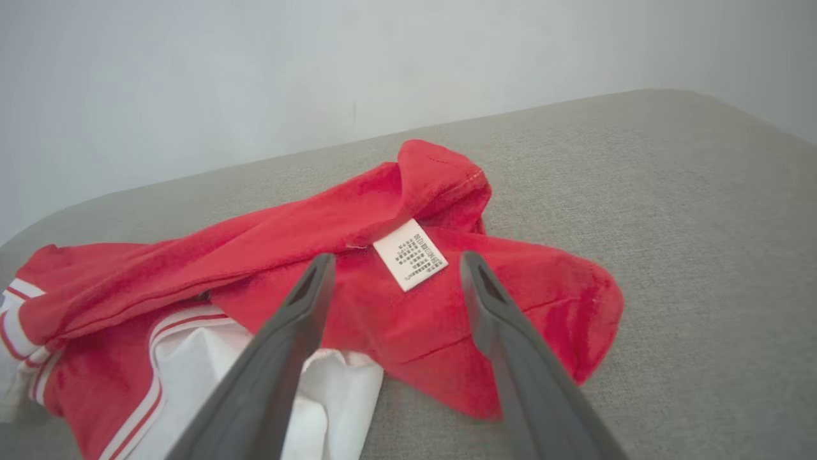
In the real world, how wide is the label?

About 2.7cm.

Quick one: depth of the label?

About 16.6cm.

